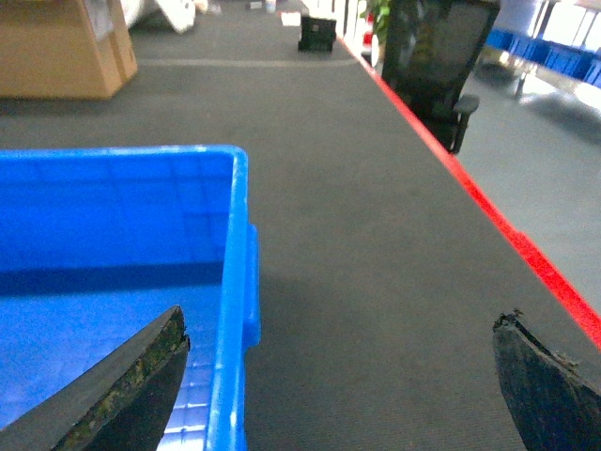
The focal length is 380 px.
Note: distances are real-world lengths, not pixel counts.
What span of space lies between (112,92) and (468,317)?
100.7 centimetres

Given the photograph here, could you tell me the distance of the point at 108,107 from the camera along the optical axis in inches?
36.48

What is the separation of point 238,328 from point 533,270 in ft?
1.514

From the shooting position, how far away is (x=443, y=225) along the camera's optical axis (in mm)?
599

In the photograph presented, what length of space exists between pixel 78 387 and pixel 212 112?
3.093ft

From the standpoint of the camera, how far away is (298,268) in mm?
504

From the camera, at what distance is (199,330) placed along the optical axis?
0.406 meters

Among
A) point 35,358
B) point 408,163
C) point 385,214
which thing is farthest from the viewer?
point 408,163

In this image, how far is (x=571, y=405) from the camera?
0.237 ft

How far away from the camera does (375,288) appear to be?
18.90 inches

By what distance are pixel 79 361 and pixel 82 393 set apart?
37.7 centimetres

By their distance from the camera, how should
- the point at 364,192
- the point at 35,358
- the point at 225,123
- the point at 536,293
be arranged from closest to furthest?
the point at 35,358 → the point at 536,293 → the point at 364,192 → the point at 225,123

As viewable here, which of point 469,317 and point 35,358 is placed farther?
point 469,317

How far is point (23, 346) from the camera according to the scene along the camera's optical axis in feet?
1.272

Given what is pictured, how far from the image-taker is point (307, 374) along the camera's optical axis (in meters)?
0.381

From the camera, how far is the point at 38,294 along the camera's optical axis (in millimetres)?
436

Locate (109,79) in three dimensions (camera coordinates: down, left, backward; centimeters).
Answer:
(-40.0, 51.4, -96.9)

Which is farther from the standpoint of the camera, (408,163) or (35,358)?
(408,163)

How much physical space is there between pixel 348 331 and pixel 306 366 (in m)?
0.067

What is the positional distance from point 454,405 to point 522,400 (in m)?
0.316

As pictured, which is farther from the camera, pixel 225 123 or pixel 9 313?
pixel 225 123

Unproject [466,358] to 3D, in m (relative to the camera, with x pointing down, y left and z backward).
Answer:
(0.135, -0.171, -0.404)

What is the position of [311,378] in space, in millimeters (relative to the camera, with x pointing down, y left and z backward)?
(146, -4, -379)
